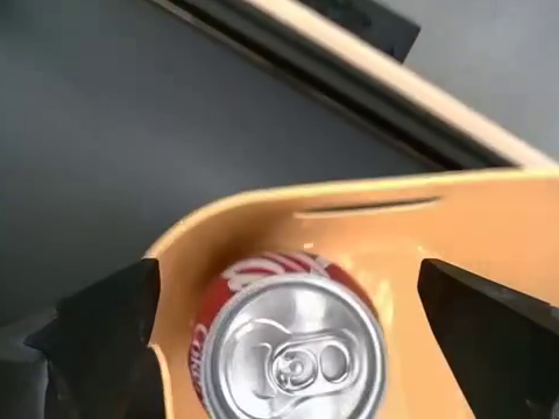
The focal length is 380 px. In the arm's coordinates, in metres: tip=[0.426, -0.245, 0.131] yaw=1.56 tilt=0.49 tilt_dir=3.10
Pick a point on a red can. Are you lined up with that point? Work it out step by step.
Red can: pixel (285, 345)
Going straight down, the gripper lands at: (266, 265)
Error right in the image ≈ -0.001 m
Error up in the image ≈ -0.021 m
Image right, in the arm's axes = (cos(yaw), sin(yaw)) = (cos(1.56), sin(1.56)) = (0.011, 1.000)
Image up, in the arm's axes = (-sin(yaw), cos(yaw)) = (-1.000, 0.011)
Move = error right · image right + error up · image up = -0.001 · (0.011, 1.000) + (-0.021) · (-1.000, 0.011) = (0.021, -0.001) m
Target = tip + move = (0.426, -0.245) + (0.021, -0.001) = (0.447, -0.246) m
Length of the move = √(0.021² + (-0.001)²) = 0.021 m
Lined up (within 0.02 m)? 0.021 ≥ 0.02, so no
